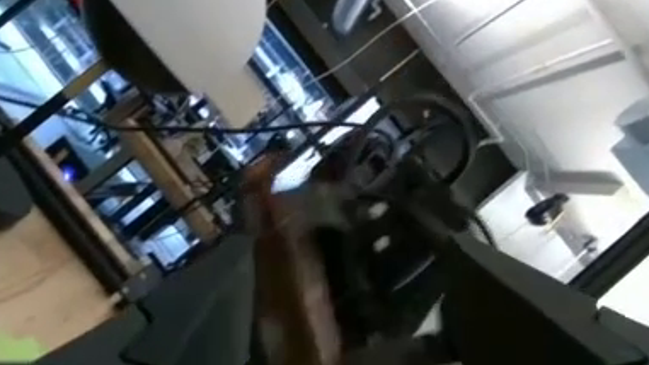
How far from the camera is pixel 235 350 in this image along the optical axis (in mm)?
88

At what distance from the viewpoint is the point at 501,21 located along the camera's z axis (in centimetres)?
364.3

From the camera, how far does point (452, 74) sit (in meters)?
4.596

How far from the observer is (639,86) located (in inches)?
124.42

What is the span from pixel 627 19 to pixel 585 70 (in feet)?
1.931

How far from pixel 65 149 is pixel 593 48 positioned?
9.754 feet

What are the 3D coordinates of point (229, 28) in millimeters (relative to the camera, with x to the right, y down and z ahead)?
(-103, -167, 588)

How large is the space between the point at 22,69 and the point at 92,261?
419.4cm

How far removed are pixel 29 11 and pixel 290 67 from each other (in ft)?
6.976

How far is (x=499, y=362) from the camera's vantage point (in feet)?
0.275

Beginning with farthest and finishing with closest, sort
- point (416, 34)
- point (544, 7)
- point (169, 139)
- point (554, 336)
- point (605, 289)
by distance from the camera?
point (416, 34) > point (544, 7) > point (169, 139) > point (605, 289) > point (554, 336)

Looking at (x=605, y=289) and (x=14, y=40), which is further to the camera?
(x=14, y=40)

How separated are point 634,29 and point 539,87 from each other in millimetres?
1029

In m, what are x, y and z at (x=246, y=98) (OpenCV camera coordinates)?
(-0.361, -0.387, 2.512)

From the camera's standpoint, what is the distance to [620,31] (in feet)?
9.344

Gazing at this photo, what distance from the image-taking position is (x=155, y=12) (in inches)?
21.07

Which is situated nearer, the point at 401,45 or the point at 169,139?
the point at 169,139

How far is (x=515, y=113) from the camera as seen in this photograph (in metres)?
4.346

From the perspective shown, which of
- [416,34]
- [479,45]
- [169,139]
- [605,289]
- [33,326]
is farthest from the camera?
[416,34]

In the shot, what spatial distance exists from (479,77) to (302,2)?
1.527 metres

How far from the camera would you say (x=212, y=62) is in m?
0.585

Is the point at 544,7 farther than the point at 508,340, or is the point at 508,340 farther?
the point at 544,7

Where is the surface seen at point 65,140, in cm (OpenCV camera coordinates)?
(-139.4, -22.4, 289.9)
